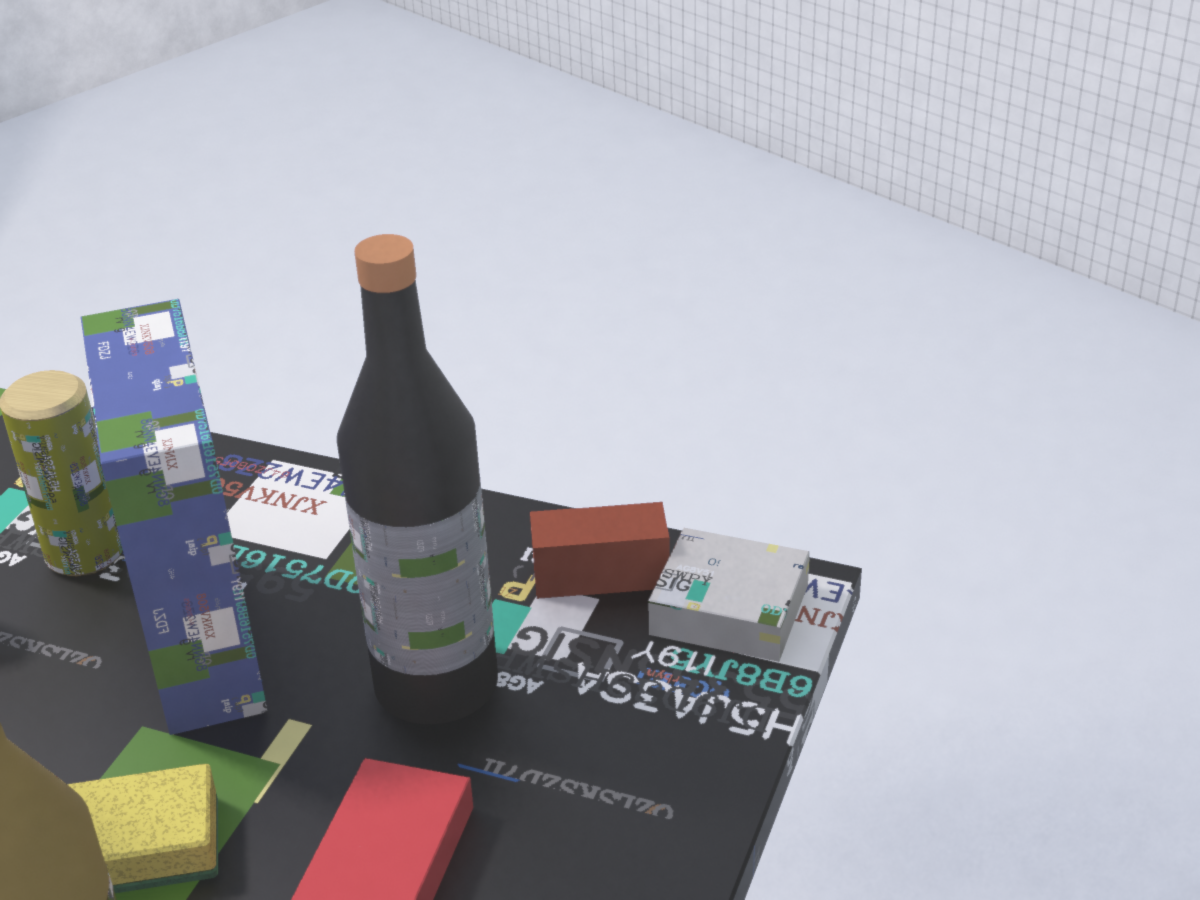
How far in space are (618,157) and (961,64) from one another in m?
0.78

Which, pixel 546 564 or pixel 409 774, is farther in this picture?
pixel 546 564

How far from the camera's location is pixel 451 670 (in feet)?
3.30

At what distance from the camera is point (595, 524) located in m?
1.11

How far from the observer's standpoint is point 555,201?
11.375 feet

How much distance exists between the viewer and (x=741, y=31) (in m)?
3.51

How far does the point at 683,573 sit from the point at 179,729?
0.32m

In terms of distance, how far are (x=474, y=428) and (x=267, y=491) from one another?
318 mm

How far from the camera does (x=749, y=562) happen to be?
1091 mm

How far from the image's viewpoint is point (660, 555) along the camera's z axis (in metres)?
1.10

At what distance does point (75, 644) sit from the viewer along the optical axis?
109.3cm

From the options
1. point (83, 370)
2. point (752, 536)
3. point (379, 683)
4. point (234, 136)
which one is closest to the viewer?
point (379, 683)

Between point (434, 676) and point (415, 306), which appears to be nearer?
point (415, 306)

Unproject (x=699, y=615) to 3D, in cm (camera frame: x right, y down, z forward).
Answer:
(6.1, 10.1, 105.9)

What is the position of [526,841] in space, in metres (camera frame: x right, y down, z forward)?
(-0.040, 0.215, 0.952)

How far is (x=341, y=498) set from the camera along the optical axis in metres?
1.21

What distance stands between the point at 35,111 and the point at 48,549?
3.01 m
